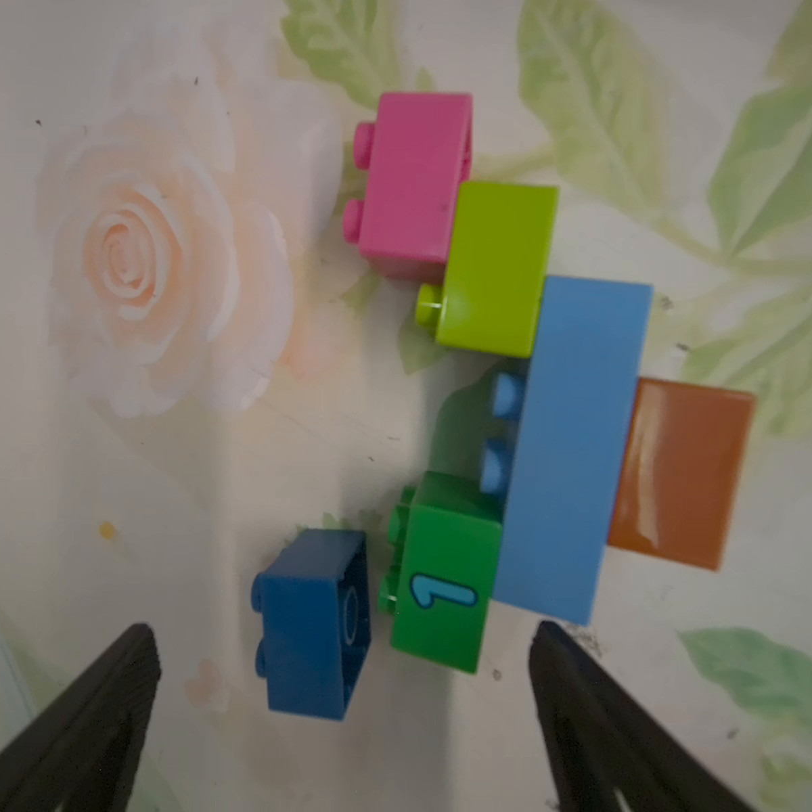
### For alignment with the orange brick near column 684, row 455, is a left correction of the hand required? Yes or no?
No

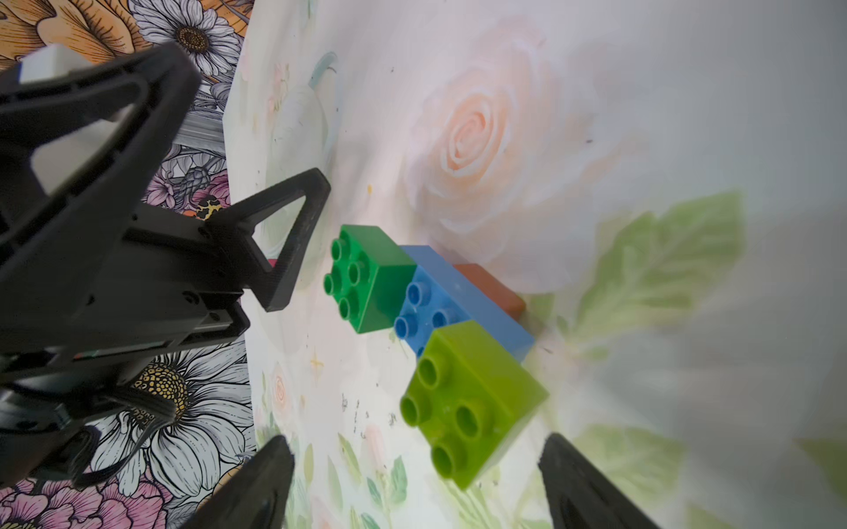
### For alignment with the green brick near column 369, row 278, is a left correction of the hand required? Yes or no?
Yes

